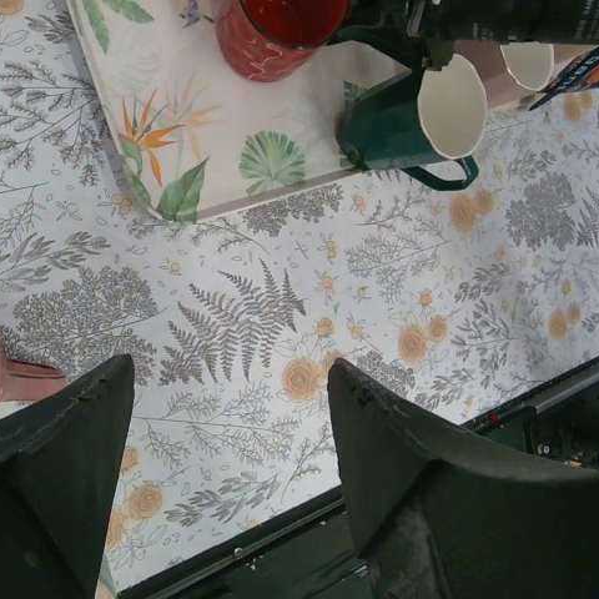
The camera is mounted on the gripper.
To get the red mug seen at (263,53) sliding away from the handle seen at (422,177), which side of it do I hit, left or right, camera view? Right
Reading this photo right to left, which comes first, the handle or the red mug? The handle
